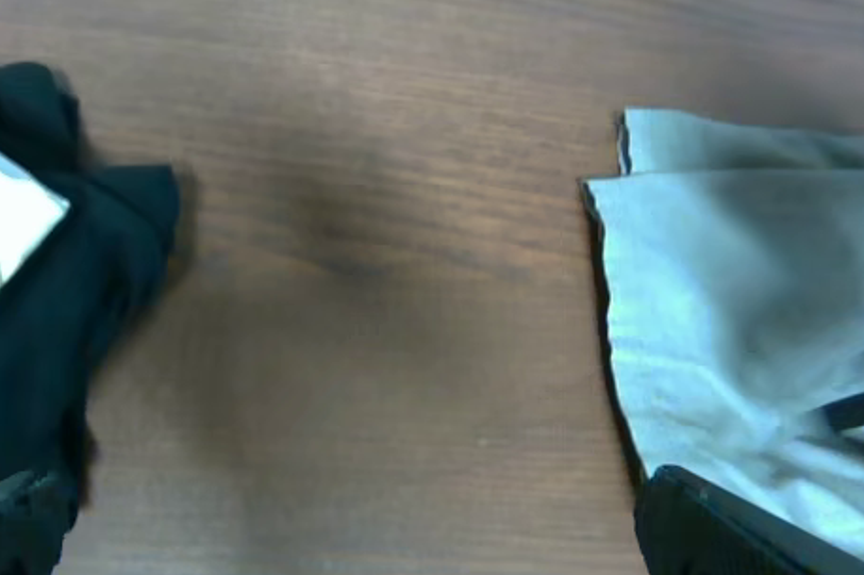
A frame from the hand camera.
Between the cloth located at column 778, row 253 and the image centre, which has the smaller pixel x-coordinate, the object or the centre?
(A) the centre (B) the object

A

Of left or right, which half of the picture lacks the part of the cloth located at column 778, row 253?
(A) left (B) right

A

